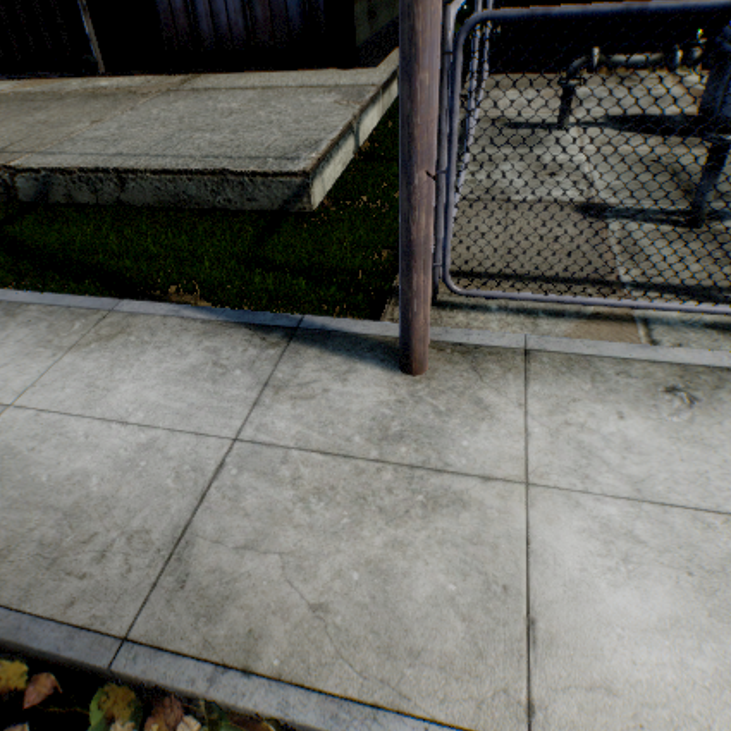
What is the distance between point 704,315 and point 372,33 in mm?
10337

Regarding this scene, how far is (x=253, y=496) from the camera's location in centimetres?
325

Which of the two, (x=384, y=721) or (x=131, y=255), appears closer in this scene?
(x=384, y=721)

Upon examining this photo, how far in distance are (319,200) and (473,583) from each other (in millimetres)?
5191

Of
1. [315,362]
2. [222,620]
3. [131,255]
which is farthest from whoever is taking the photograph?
[131,255]

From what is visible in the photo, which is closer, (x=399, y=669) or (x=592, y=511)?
(x=399, y=669)

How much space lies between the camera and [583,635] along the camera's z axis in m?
2.59

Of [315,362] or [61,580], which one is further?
[315,362]

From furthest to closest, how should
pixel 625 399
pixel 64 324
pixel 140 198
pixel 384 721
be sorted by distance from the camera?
pixel 140 198 > pixel 64 324 > pixel 625 399 > pixel 384 721

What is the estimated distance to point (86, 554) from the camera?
2967mm

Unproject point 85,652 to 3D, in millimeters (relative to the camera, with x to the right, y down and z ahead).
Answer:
(-1332, 1355, 2556)

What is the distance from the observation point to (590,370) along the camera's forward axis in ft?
13.3

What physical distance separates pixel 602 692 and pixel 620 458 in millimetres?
1393

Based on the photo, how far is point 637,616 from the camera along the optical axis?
266cm

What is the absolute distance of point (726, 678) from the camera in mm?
2447

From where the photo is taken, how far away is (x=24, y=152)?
756 centimetres

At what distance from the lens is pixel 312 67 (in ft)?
36.5

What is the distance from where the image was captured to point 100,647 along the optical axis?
2.57m

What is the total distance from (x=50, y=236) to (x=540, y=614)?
21.9 feet

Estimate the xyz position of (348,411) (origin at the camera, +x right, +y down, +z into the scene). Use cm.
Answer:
(-13, 31, 380)

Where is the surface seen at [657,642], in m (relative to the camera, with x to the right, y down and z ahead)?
(1.29, 1.23, 2.57)

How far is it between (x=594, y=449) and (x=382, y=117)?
26.4 feet

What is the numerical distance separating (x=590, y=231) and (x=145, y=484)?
16.1 feet
